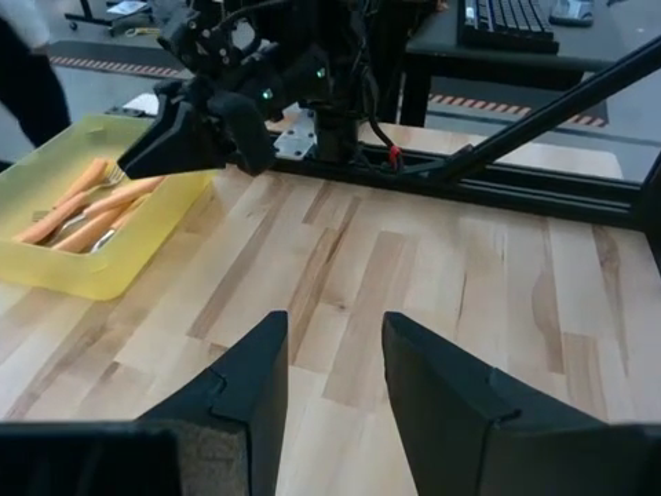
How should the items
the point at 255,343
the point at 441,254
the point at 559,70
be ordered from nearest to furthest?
the point at 255,343 < the point at 441,254 < the point at 559,70

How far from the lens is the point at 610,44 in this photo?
2.620 feet

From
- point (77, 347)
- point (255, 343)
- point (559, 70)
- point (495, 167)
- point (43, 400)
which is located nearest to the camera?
point (255, 343)

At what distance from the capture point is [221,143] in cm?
36.2

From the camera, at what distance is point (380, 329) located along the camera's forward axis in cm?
39.4

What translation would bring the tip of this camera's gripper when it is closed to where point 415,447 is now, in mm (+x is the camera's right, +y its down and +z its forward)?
(15, 18, -24)

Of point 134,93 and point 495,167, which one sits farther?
point 134,93

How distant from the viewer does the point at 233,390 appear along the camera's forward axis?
6.5 centimetres

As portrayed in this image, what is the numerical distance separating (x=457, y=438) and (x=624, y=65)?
46.8cm

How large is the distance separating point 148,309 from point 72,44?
4.338m

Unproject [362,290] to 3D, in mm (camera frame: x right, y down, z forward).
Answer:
(30, 40, 431)

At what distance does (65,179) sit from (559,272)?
58.0cm

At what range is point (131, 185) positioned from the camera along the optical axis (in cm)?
51.1

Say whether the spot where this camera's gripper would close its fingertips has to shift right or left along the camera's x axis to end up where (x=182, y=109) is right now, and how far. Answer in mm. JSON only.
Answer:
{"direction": "left", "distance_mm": 120}

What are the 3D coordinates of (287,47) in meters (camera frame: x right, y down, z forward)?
(-0.038, -0.174, 0.386)

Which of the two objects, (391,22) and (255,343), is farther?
(391,22)

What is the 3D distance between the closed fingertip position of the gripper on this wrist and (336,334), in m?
0.284

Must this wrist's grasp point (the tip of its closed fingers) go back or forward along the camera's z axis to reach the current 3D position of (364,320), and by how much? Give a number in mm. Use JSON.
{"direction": "forward", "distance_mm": 292}

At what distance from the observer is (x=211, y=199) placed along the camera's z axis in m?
0.541

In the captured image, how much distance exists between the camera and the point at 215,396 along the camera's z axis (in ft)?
0.207

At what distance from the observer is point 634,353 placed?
1.259 feet

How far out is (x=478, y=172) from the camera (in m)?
0.564

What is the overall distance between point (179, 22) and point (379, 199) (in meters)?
0.298

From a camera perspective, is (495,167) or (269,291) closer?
(269,291)

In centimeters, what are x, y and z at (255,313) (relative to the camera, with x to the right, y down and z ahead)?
(-6.9, 6.0, 40.3)

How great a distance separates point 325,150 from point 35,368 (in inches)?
15.38

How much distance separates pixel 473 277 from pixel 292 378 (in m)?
0.208
